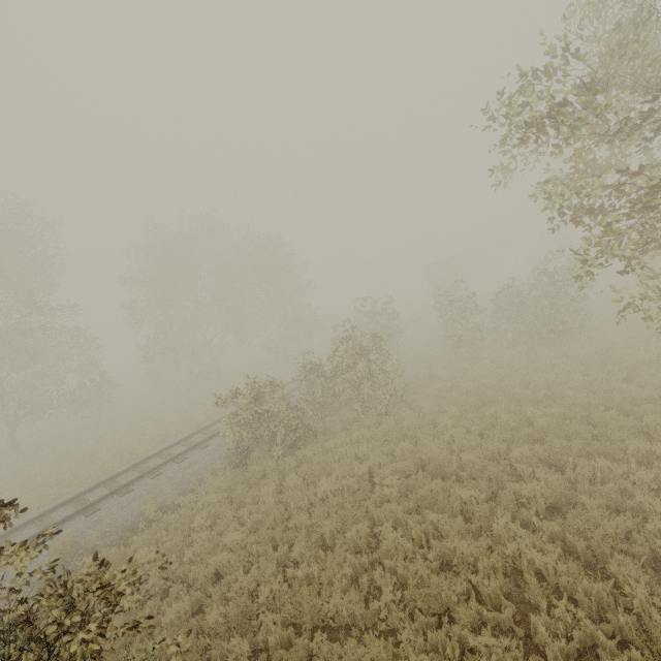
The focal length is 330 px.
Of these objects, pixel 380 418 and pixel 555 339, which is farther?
pixel 555 339

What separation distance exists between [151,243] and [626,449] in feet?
104

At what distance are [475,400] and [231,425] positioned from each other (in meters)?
9.00

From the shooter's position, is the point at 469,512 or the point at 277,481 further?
the point at 277,481

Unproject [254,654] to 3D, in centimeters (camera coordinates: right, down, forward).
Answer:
(-134, 569, 581)

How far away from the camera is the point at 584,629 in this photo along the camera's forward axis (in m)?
4.72

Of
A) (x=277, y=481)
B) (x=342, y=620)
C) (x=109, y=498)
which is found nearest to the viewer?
(x=342, y=620)

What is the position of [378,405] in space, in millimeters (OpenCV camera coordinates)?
(1940, 3025, 13352)

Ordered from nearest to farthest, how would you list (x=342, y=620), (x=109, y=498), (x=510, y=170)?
(x=342, y=620) < (x=510, y=170) < (x=109, y=498)

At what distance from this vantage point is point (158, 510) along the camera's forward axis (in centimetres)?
1041

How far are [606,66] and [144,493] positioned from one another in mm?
16139

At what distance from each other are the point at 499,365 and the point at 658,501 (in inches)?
396

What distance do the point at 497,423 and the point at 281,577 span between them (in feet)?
26.5

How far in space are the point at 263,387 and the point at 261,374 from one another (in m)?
14.7

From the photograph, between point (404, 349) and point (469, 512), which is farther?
point (404, 349)

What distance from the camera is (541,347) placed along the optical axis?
16406 mm

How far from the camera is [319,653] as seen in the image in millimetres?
5402

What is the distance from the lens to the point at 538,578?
5828 mm

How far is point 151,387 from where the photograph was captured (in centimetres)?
3331

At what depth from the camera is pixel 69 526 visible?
34.2ft

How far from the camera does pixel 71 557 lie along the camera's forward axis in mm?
9188

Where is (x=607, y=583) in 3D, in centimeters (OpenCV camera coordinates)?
(460, 418, 548)
